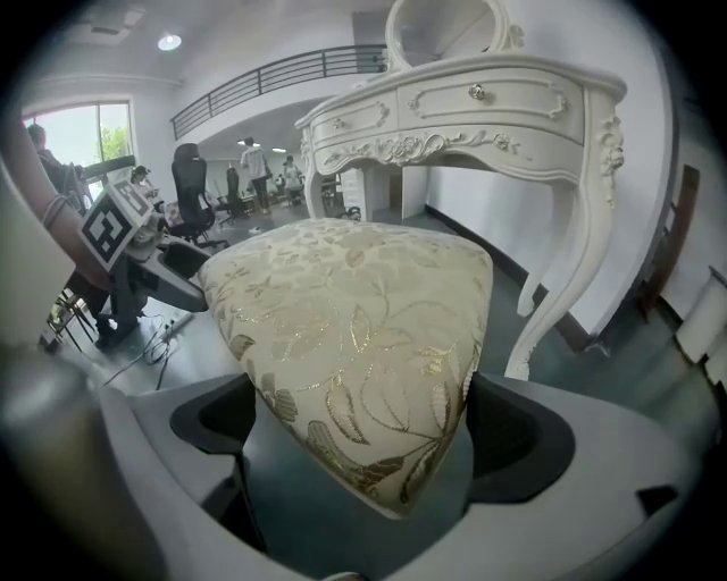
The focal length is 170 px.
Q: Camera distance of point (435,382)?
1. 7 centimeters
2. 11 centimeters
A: 1.
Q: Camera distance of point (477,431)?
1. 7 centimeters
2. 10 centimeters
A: 1.
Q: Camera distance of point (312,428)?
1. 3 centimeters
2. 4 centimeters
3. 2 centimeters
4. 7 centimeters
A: 4.
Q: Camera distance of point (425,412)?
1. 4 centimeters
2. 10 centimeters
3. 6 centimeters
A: 3.
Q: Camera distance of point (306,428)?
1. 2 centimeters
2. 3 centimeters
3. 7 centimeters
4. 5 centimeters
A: 3.
